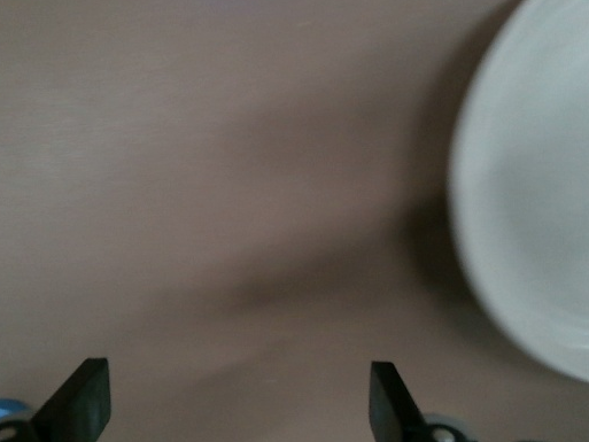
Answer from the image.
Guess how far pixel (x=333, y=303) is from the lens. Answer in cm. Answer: Measured from the camera, pixel (x=333, y=303) is 21.8 cm away.
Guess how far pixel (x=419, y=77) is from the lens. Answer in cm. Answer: Measured from the camera, pixel (x=419, y=77) is 19.4 cm away.
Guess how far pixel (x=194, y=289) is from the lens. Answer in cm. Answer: Measured from the camera, pixel (x=194, y=289) is 21.4 cm away.
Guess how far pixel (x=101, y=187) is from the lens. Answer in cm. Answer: Measured from the camera, pixel (x=101, y=187) is 20.0 cm away.
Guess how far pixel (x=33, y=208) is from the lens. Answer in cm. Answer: Measured from the camera, pixel (x=33, y=208) is 20.1 cm away.
